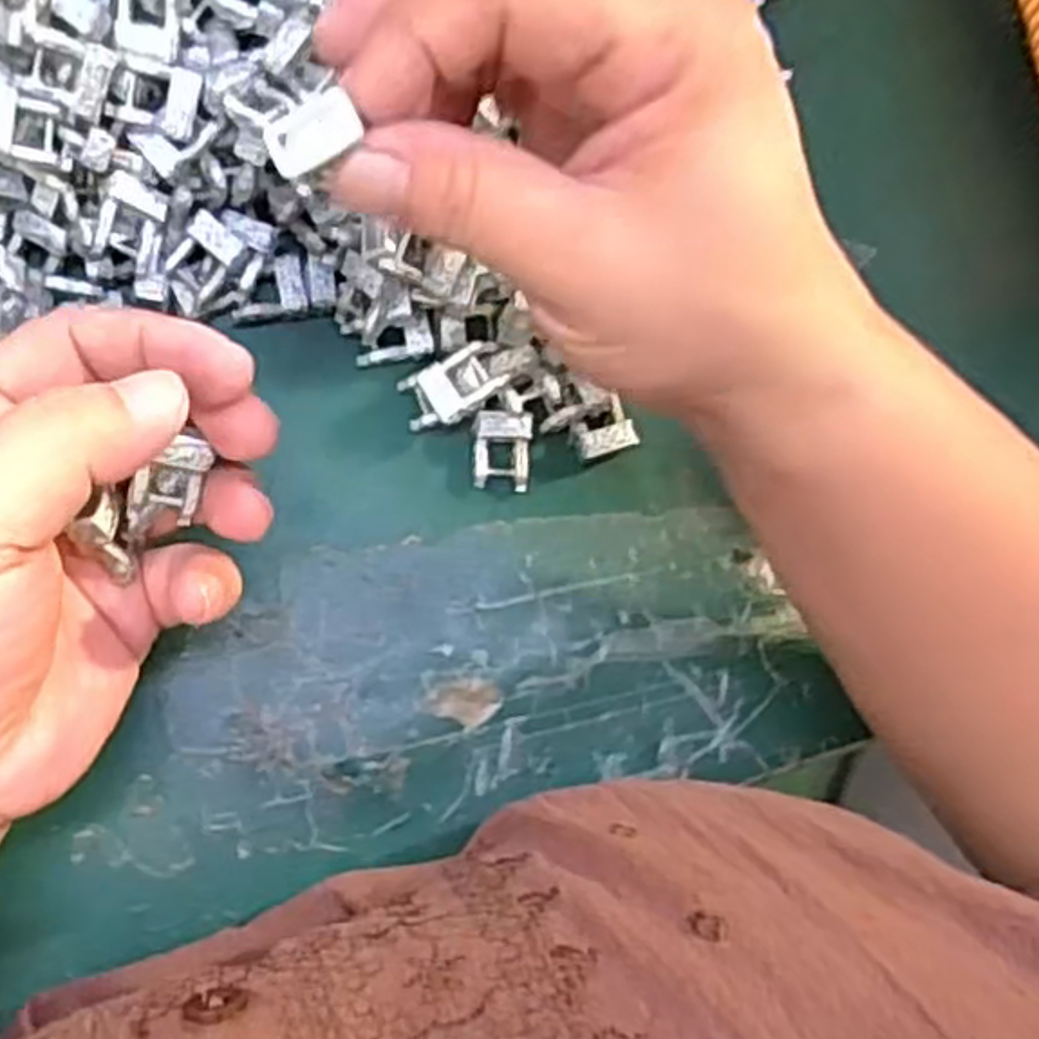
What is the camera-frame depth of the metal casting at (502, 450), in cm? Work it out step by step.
Edges: (515, 410), (516, 491)
Real span parallel to the image plane ≈ 2.3 cm
Apparent span = sqrt((516 - 515)^2 + (491 - 410)^2) = 81 px
Focal length ≈ 1120 px
Depth = focal length * real span / apparent span = 1120 * 2.3 / 81 = 31.8 cm
